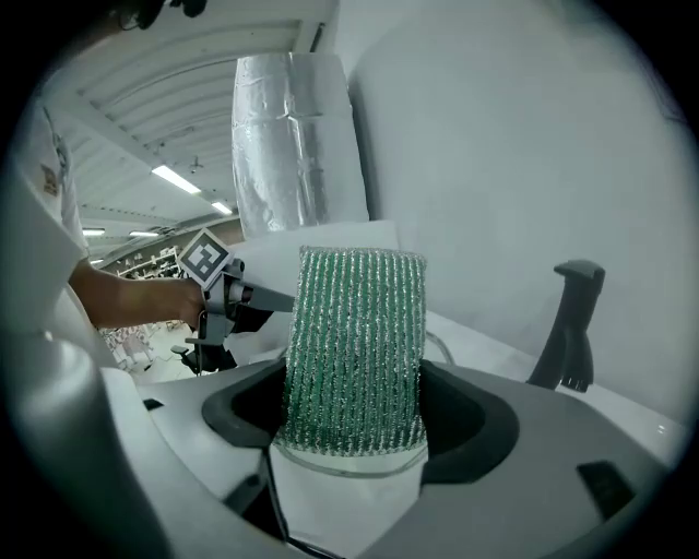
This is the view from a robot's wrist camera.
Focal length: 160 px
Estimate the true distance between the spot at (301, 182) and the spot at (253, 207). 0.146 m
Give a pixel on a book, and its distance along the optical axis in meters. I don't see any book in this image.
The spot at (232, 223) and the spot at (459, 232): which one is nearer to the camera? the spot at (459, 232)
